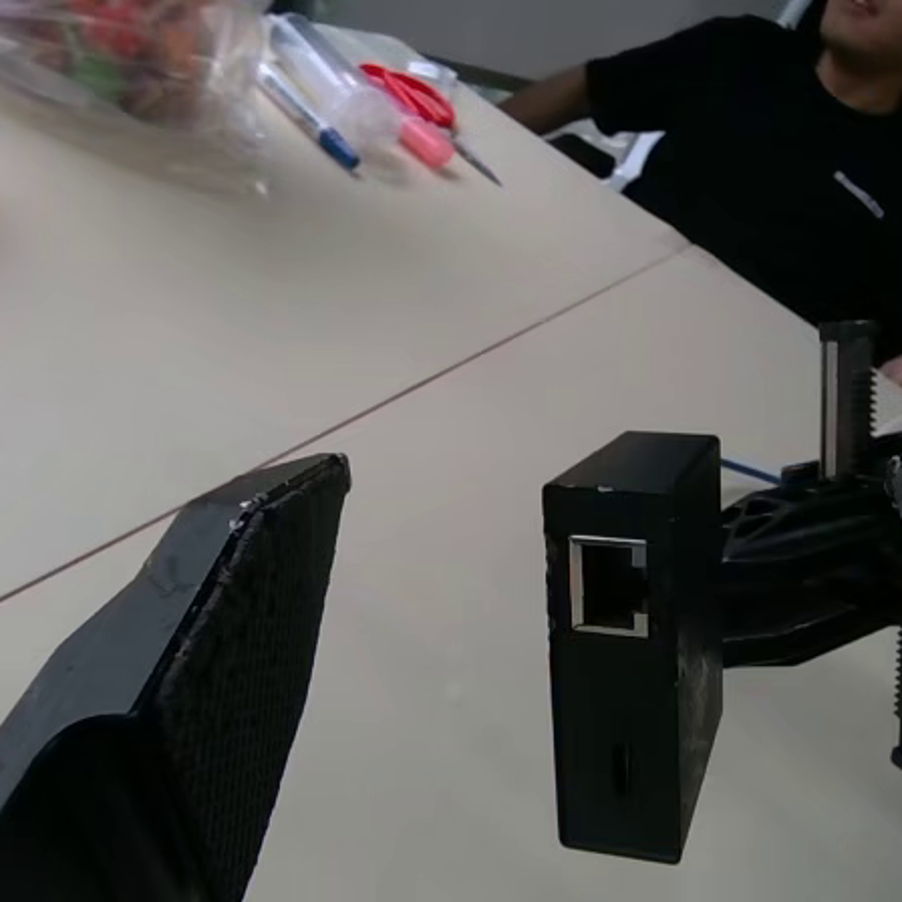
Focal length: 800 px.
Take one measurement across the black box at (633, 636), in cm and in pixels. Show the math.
True span ≈ 6.6 cm
Edge pixels: (633, 433), (633, 856)
Span in pixels = 856 − 433 = 423 px
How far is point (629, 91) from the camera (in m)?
0.979
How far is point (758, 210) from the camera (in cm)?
92.7
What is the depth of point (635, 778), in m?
0.116
